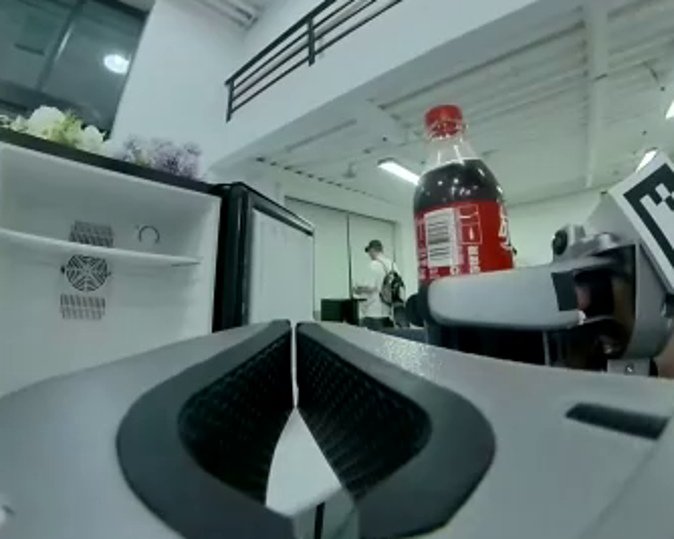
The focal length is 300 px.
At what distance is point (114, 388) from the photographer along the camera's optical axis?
66 mm

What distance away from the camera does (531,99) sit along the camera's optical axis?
2.416 metres

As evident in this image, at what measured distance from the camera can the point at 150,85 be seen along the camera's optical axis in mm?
2647

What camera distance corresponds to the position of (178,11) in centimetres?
268.1

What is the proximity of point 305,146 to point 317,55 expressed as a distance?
3.422ft

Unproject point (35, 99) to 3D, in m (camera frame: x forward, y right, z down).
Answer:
(1.932, -3.176, -1.549)

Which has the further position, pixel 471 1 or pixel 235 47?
pixel 235 47

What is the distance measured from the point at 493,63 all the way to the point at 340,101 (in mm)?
1313

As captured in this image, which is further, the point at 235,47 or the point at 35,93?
the point at 235,47

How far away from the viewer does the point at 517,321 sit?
14.5 centimetres

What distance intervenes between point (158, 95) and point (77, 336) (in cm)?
343.0

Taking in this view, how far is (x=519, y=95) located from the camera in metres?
2.361

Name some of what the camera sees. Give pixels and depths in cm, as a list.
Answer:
- bottle [463,214]: 18.4 cm

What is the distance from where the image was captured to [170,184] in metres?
0.452

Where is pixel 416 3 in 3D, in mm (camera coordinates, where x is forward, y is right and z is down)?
(1664, 665, -1898)

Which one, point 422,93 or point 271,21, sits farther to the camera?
point 271,21

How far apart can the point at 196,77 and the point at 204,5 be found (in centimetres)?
126.4

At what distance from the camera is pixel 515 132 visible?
3.024m
